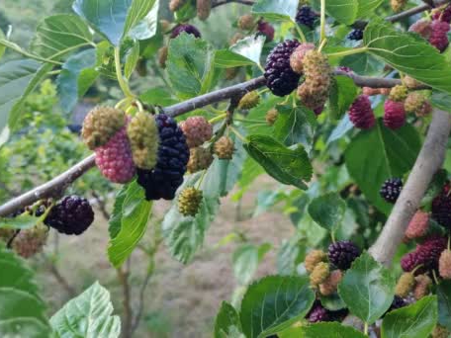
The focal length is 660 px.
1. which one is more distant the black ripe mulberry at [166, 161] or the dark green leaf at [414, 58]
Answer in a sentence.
The dark green leaf, it's more distant.
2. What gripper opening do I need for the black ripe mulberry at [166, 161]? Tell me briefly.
Probably around 0.014 meters.
